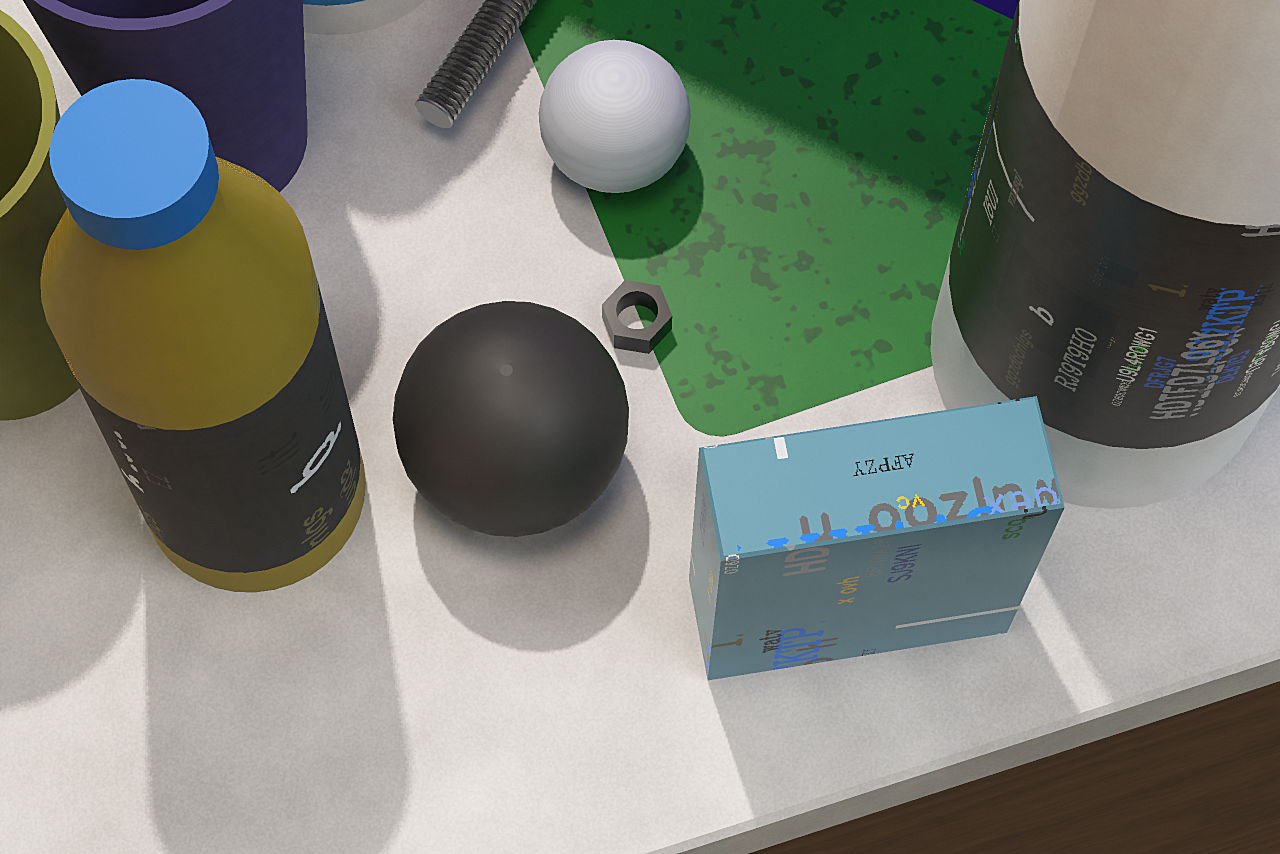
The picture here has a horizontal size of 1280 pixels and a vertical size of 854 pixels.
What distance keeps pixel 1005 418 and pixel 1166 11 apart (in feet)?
0.426

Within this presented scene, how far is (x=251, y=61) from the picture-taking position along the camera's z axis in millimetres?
588

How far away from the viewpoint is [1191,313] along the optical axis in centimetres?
52.4

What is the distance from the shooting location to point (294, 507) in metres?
0.580

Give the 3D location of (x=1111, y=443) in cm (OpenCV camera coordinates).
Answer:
(11.2, 0.4, 59.1)

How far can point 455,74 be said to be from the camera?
25.80 inches

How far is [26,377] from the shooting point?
2.011ft

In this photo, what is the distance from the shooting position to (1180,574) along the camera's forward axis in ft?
2.045

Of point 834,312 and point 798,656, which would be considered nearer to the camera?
point 798,656

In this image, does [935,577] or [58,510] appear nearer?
[935,577]

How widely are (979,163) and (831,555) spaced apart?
9.6 cm

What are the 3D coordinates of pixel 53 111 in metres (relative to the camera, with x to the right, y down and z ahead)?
(-0.129, -0.069, 0.545)

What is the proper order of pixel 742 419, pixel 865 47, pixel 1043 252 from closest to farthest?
pixel 1043 252, pixel 742 419, pixel 865 47

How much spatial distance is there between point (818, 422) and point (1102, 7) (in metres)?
0.205

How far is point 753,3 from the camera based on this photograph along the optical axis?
0.687 meters

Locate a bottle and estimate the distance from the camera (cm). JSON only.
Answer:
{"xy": [200, 342], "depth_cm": 49.9}

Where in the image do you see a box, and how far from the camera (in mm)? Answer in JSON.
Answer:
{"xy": [869, 536], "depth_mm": 533}

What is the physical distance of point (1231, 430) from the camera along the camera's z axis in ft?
1.967

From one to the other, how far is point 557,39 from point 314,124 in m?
0.071
